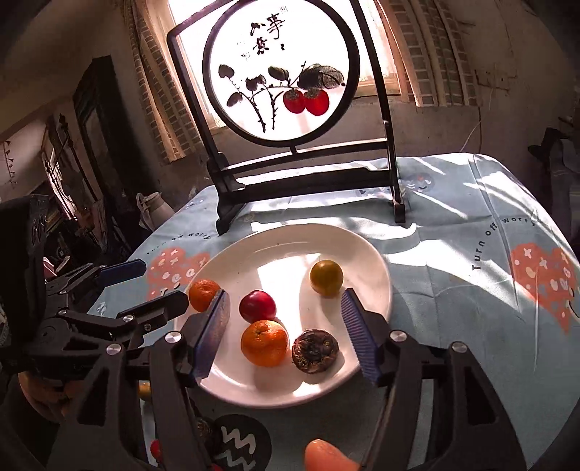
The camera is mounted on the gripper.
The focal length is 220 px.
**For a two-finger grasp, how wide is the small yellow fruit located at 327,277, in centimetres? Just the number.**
3.7

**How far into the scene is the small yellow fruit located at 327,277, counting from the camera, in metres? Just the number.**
0.230

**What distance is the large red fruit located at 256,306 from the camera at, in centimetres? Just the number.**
22.2

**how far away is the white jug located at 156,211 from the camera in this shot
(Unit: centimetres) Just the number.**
93.3

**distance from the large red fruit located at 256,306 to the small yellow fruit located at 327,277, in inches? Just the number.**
3.1

